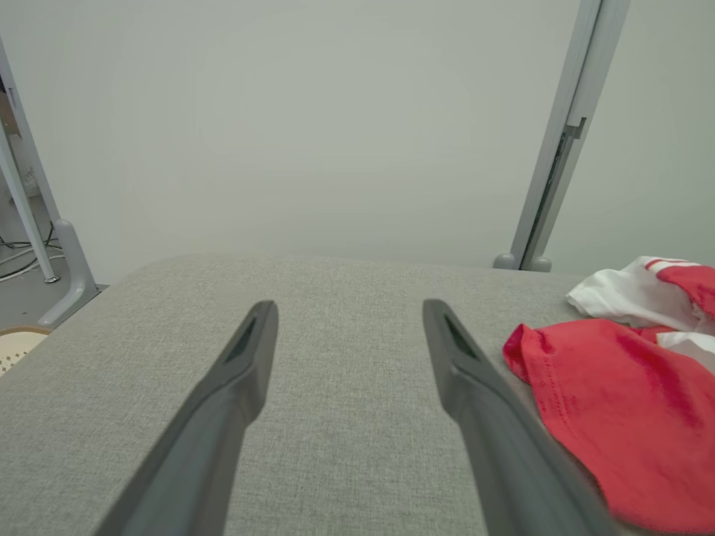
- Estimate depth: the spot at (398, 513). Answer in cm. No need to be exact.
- 18 cm
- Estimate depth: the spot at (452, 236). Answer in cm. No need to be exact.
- 74 cm
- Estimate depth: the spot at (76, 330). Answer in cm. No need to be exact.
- 31 cm
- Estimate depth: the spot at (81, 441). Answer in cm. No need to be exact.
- 21 cm
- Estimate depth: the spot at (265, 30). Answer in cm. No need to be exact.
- 60 cm
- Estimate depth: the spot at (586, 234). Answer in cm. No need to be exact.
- 71 cm
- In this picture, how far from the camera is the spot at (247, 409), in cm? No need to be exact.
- 8 cm
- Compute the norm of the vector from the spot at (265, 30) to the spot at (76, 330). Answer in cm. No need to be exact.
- 53 cm
